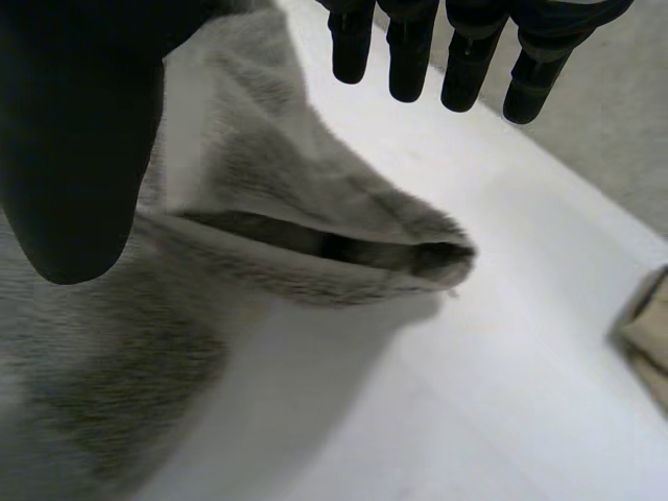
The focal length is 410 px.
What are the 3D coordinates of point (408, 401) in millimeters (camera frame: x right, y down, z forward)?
(32, 64, 170)

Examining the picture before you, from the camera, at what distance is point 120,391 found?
0.123 meters

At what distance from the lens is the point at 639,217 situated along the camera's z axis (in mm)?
571

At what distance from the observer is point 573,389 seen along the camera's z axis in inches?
8.88

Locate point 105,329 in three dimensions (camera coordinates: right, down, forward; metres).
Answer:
(-0.074, 0.027, 0.134)

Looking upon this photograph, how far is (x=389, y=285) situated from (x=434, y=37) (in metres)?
0.563

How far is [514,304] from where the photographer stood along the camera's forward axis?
0.258m

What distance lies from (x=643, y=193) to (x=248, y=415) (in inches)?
25.09

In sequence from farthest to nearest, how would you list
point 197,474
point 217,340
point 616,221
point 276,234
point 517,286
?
point 616,221 > point 517,286 > point 276,234 > point 217,340 > point 197,474

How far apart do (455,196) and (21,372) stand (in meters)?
0.295

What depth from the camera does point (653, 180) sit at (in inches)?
21.59

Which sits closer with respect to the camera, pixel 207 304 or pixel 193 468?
pixel 193 468

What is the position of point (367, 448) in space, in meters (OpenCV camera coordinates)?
(0.013, 0.072, 0.147)

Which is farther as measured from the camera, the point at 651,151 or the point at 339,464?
the point at 651,151

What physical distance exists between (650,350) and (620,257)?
7.66 inches

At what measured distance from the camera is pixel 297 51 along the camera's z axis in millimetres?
405

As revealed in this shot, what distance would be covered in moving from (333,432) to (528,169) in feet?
1.447

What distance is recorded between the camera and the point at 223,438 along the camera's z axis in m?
0.127

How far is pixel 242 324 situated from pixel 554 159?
0.583m

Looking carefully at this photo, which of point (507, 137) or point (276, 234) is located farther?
point (507, 137)

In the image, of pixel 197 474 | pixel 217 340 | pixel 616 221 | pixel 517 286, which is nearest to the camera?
pixel 197 474

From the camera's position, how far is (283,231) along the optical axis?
20.8 centimetres

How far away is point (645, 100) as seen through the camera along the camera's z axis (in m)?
0.524
